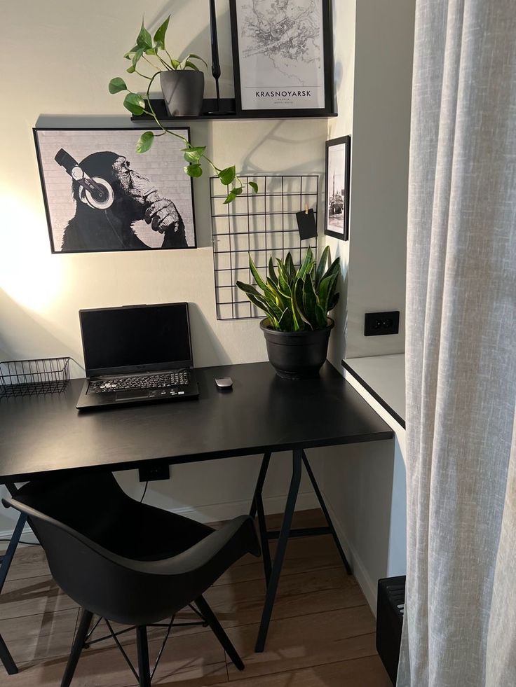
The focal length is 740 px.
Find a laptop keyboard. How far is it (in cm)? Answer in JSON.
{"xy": [140, 382], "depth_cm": 246.4}
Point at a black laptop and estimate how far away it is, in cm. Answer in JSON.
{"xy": [137, 355], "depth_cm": 255.0}
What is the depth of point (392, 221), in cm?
235.7
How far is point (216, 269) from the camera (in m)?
2.584
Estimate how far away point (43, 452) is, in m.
2.089
